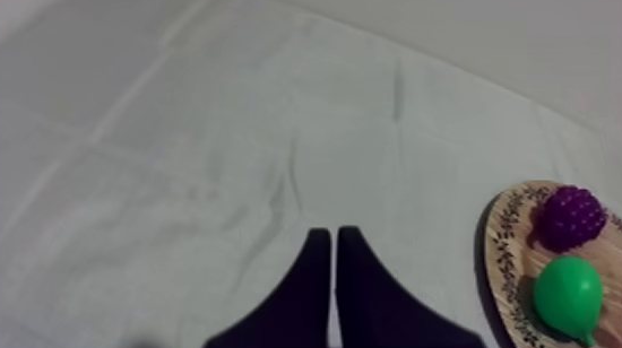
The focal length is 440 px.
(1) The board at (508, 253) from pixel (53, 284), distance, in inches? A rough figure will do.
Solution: 15
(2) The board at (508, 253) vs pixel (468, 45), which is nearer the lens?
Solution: board at (508, 253)
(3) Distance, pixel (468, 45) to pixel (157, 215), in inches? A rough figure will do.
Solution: 21
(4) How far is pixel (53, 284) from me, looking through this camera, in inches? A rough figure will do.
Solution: 11
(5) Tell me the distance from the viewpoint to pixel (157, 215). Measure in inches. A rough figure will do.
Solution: 13
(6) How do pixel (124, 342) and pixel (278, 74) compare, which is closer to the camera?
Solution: pixel (124, 342)
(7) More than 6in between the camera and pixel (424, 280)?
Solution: Yes.
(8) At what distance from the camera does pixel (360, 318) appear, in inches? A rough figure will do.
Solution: 3
